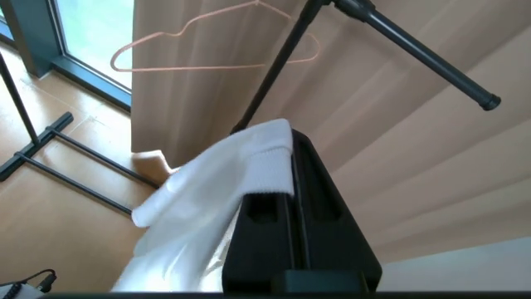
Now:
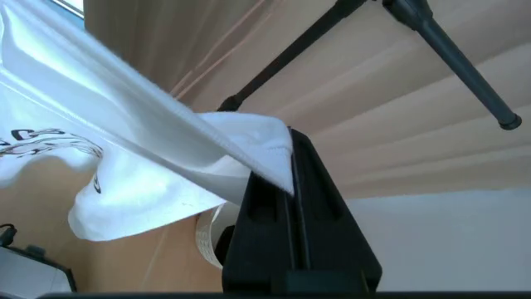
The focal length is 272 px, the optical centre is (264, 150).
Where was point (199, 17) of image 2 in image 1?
[218, 78]
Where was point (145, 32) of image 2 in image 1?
[177, 96]
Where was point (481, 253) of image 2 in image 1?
out of view
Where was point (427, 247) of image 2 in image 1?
out of view
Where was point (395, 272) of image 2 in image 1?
out of view
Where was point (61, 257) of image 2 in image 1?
out of view
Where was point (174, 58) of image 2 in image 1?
[200, 118]
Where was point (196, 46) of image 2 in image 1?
[217, 105]
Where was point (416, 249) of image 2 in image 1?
out of view
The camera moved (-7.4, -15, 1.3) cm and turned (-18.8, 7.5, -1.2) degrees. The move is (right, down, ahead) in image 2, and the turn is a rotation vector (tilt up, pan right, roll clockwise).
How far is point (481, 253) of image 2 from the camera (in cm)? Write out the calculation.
Match in image 1: out of view, so can't triangulate
Estimated depth ≈ 93.4 cm
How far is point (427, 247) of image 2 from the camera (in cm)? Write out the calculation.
Match in image 1: out of view, so can't triangulate
Estimated depth ≈ 108.5 cm
